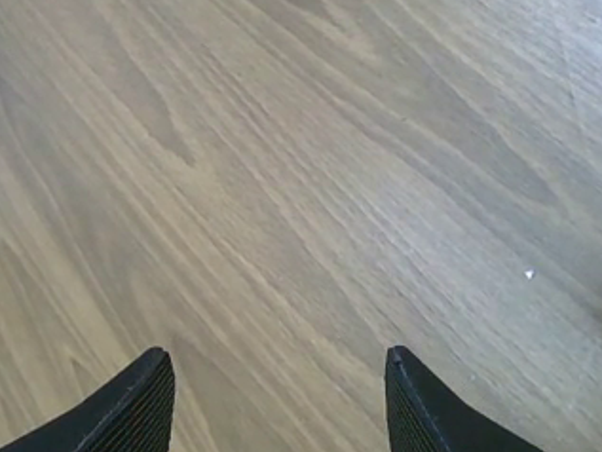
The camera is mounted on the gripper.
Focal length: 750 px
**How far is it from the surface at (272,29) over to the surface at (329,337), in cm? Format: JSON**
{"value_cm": 11.3}

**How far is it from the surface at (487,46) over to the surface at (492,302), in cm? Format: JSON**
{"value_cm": 7.3}

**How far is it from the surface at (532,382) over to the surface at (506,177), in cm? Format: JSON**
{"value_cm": 5.7}

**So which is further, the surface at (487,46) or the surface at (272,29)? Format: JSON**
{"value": "surface at (272,29)"}

